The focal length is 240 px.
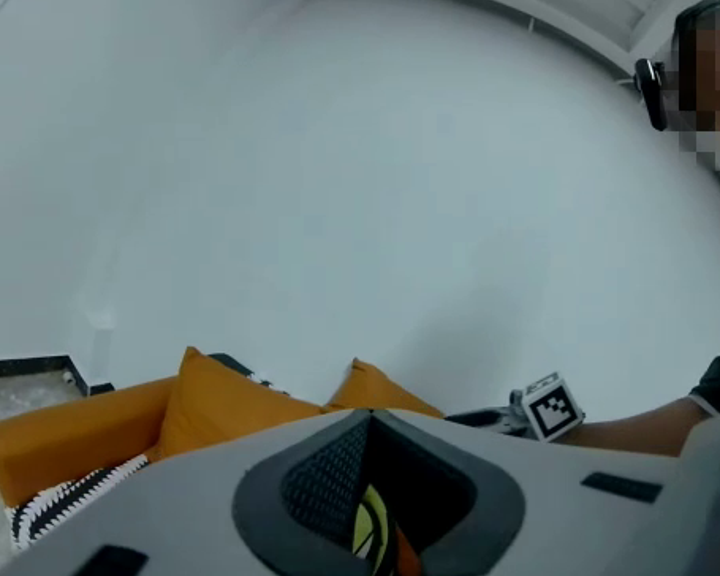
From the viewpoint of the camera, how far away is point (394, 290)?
70.2cm

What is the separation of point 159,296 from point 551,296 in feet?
4.617

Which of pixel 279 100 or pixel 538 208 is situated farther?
pixel 279 100

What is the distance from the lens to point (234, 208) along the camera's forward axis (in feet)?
2.551

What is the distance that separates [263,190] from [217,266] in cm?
30.6

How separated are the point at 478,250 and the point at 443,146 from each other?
381mm

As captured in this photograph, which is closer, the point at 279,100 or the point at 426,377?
the point at 426,377

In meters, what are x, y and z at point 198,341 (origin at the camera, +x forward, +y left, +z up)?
(0.753, 0.574, -0.185)

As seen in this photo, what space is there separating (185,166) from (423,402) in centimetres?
124.8

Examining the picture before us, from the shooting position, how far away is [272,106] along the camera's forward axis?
80.0 cm

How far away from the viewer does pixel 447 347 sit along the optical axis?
2.208 ft

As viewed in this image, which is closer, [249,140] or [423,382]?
[423,382]

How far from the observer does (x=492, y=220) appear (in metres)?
0.682

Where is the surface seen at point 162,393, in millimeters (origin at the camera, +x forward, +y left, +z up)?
(528, 553, -288)

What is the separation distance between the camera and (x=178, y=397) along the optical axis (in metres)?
0.510

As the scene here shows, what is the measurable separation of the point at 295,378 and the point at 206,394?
0.267 meters

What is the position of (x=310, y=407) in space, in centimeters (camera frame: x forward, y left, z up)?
(57.8, 13.0, -31.1)

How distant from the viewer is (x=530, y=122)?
2.234 ft

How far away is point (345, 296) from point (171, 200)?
0.827 m

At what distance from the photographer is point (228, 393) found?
21.24 inches

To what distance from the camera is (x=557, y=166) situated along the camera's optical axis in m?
0.660
